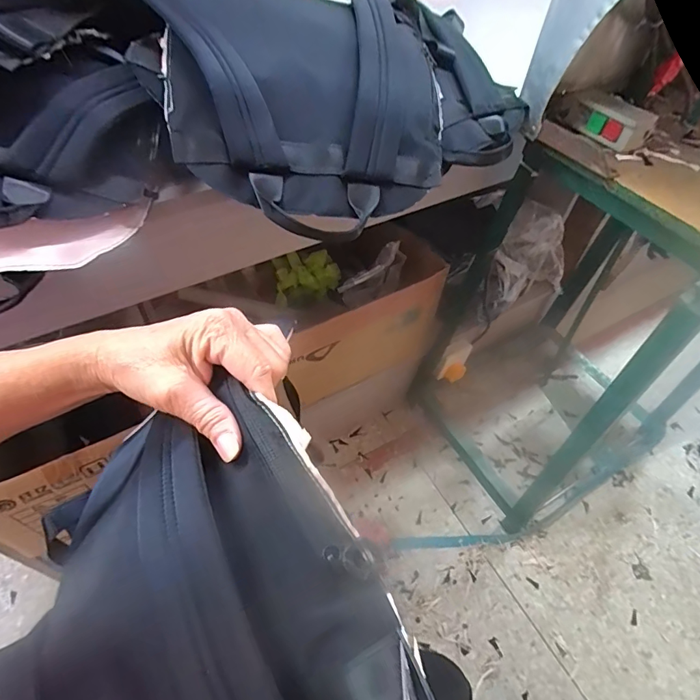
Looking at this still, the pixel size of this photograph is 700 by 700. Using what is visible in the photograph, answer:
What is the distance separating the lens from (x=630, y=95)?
2.226 ft

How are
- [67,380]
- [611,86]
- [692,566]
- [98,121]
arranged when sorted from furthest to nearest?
[692,566], [611,86], [98,121], [67,380]

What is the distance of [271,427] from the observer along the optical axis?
0.789 ft

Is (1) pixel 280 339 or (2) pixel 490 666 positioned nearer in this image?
(1) pixel 280 339

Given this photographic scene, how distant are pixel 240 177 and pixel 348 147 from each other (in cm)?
10.9

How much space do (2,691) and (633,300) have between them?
154.2cm

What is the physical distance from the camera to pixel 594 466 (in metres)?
1.086

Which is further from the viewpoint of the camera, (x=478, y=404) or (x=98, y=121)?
(x=478, y=404)

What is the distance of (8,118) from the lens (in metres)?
0.364

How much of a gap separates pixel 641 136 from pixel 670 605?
38.10 inches

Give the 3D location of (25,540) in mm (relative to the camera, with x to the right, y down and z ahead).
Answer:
(-494, 290, 671)

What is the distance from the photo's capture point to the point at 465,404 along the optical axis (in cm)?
126.3

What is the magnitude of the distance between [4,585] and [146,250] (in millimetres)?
886

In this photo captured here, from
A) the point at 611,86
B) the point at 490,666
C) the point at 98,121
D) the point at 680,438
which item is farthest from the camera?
the point at 680,438

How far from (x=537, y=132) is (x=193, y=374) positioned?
1.805ft

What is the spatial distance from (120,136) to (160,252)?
0.399 ft

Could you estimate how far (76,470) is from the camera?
59.1cm

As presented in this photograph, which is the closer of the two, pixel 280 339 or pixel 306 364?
pixel 280 339

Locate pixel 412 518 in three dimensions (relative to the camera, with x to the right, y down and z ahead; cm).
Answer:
(14.8, 39.8, 103.8)

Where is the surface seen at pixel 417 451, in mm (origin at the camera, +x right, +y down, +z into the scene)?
(176, 266, 1149)

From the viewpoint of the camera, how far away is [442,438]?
116.9 cm

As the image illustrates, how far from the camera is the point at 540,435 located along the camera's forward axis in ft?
3.959

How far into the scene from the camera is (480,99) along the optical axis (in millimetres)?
523
